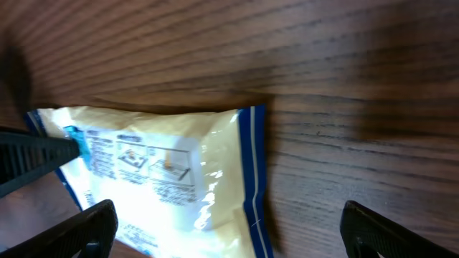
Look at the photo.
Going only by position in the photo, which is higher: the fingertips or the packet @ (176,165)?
The packet @ (176,165)
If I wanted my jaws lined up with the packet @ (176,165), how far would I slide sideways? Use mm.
Left: 30 millimeters
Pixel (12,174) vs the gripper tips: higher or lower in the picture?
Higher
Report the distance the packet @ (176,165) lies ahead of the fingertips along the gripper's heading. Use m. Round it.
0.04 meters
